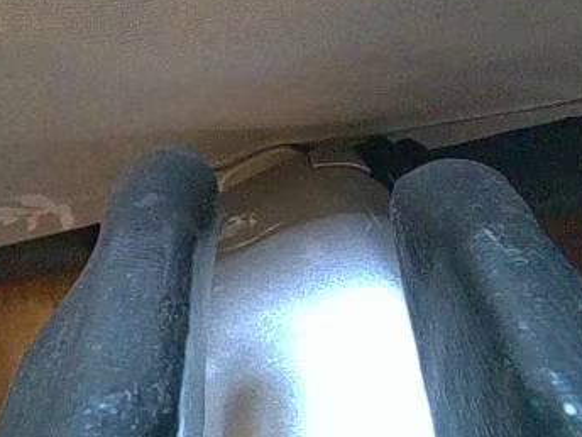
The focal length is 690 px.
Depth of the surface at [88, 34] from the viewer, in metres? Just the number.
0.137
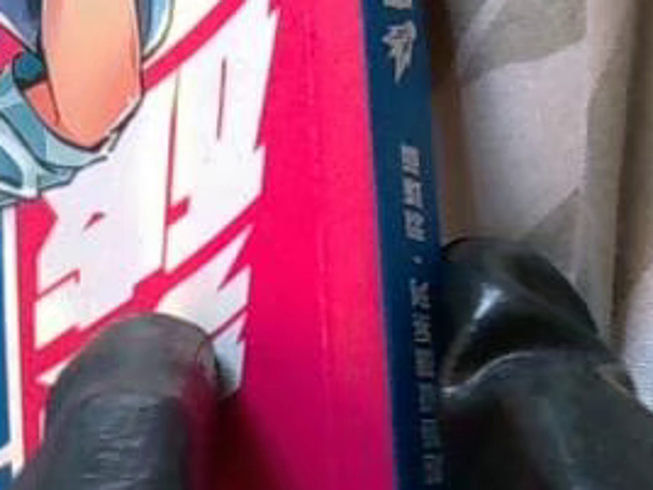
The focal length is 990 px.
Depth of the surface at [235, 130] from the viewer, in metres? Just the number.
0.107
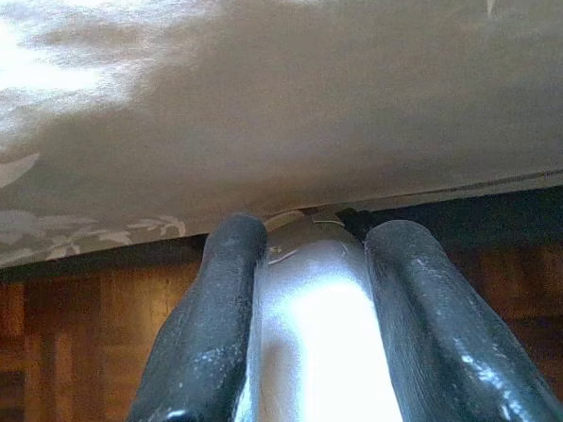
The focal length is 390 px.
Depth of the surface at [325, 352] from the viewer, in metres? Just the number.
0.107
